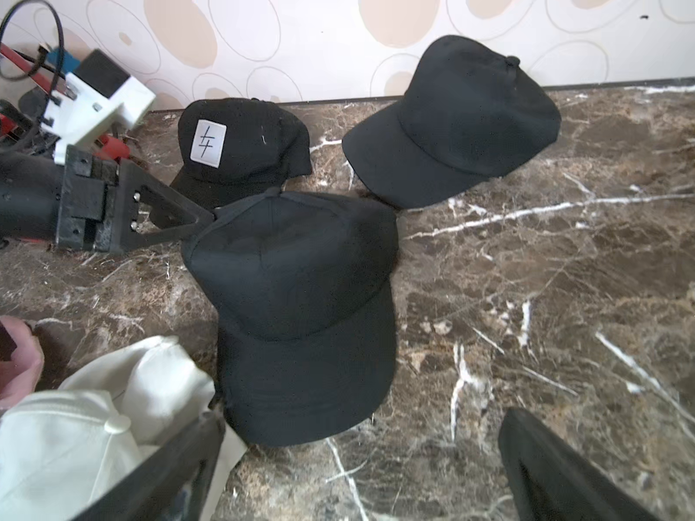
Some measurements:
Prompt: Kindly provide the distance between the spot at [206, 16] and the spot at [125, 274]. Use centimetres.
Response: approx. 36.4 centimetres

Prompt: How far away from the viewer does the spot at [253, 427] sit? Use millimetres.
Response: approx. 254 millimetres

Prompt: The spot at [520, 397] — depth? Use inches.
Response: approx. 8.9 inches

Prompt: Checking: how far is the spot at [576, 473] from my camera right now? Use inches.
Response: approx. 2.5 inches

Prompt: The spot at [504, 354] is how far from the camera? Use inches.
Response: approx. 9.5 inches

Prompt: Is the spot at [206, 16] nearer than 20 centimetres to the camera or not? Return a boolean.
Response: false

